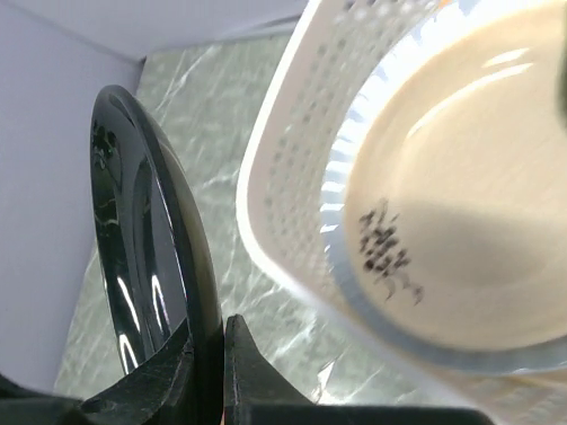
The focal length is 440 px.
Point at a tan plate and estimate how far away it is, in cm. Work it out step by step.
Position in the image: (463, 217)
Edge pixels: (462, 38), (462, 348)
Apparent size = 348 - 38 = 310 px
True size ≈ 14.2 cm
Depth = focal length × true size / apparent size = 440 × 14.2 / 310 = 20.2 cm
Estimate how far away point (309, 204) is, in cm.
36.0
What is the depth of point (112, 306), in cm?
24.0
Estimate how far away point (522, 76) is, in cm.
18.8
